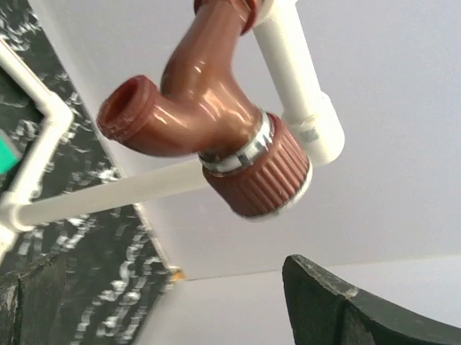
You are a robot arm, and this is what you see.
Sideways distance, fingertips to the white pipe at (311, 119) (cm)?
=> 8.5 cm right, roughly.
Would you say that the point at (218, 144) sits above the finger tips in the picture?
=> Yes.
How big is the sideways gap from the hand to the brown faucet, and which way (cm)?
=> I'd say 1.0 cm right.
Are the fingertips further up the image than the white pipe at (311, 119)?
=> No.
